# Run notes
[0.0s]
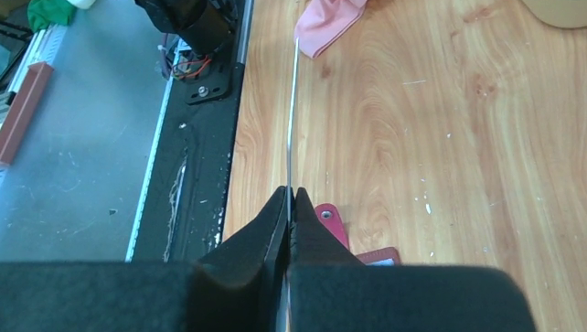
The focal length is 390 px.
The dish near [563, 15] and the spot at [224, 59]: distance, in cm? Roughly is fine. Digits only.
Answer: 38
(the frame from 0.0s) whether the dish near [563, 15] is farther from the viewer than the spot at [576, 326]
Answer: yes
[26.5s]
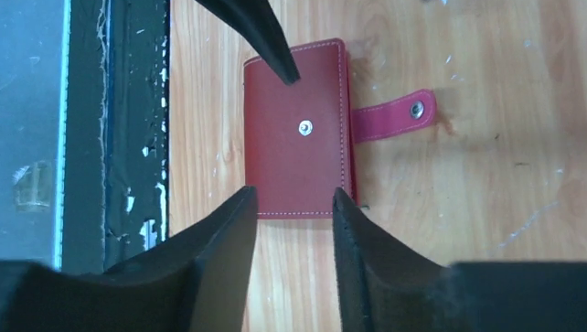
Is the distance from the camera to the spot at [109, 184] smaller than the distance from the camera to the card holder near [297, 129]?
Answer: no
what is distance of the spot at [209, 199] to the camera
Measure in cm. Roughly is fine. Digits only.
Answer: 29
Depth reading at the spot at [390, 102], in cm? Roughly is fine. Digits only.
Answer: 23
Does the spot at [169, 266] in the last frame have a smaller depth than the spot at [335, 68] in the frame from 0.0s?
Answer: yes
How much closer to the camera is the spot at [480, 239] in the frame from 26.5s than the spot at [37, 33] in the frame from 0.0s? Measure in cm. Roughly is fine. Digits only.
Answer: 66
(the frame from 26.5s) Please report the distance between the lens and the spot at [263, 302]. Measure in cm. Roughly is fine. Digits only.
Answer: 26
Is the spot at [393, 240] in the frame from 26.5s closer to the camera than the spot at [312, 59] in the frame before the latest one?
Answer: yes
